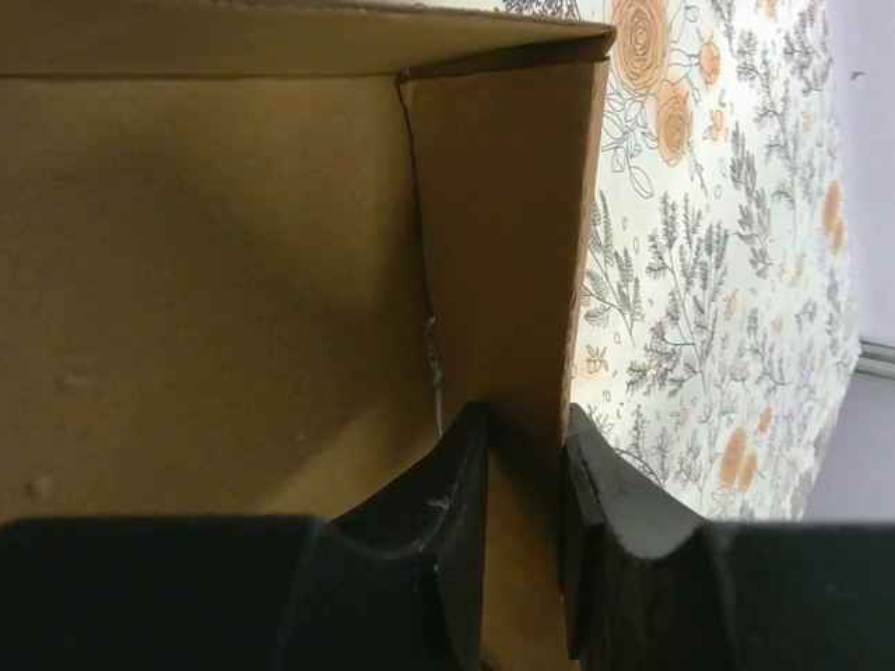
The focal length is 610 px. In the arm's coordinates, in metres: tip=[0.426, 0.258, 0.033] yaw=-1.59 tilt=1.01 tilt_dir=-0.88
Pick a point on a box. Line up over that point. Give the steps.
Box: pixel (249, 182)
Where the gripper would land: (456, 393)
Gap right in the picture ≈ -0.049 m
Gap up in the picture ≈ 0.057 m
Picture right, in the arm's axes = (cos(yaw), sin(yaw)) = (cos(-1.59), sin(-1.59)) = (-0.019, -1.000)
Picture up, in the arm's axes = (-sin(yaw), cos(yaw)) = (1.000, -0.019)
Move = gap right × picture right + gap up × picture up = -0.049 × (-0.019, -1.000) + 0.057 × (1.000, -0.019) = (0.058, 0.048) m
Goal = tip + move = (0.426, 0.258) + (0.058, 0.048) = (0.484, 0.306) m
Length of the move = √(0.058² + 0.048²) = 0.075 m
Lined up already (within 0.02 m)? 0.075 ≥ 0.02, so no
